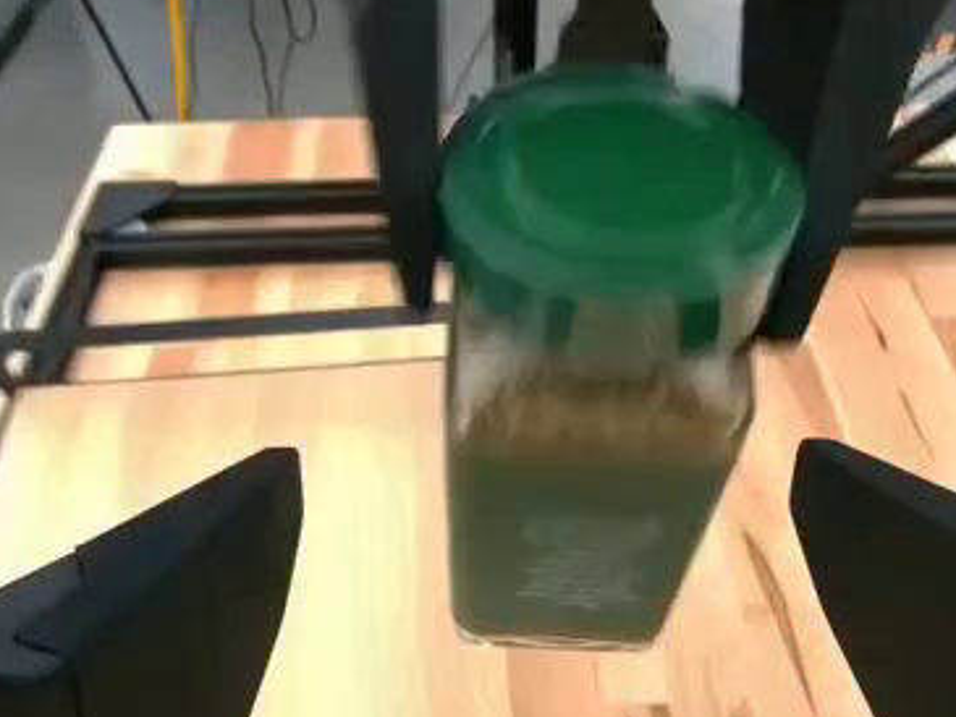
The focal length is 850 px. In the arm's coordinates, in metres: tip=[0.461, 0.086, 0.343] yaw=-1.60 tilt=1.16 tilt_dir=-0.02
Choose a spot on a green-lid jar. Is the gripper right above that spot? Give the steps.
Green-lid jar: pixel (606, 351)
Where the gripper would land: (559, 481)
Offset right in the image ~ 0.005 m
Offset up in the image ~ 0.005 m
Image right, in the arm's axes = (cos(yaw), sin(yaw)) = (cos(-1.60), sin(-1.60)) = (-0.029, -1.000)
Image up, in the arm's axes = (-sin(yaw), cos(yaw)) = (1.000, -0.029)
Move = offset right * image right + offset up * image up = 0.005 * (-0.029, -1.000) + 0.005 * (1.000, -0.029) = (0.005, -0.005) m
New position = tip + move = (0.461, 0.086) + (0.005, -0.005) = (0.466, 0.081) m
Length of the move = sqrt(0.005**2 + (-0.005)**2) = 0.007 m
Lined up (within 0.02 m)? 0.007 < 0.02, so yes
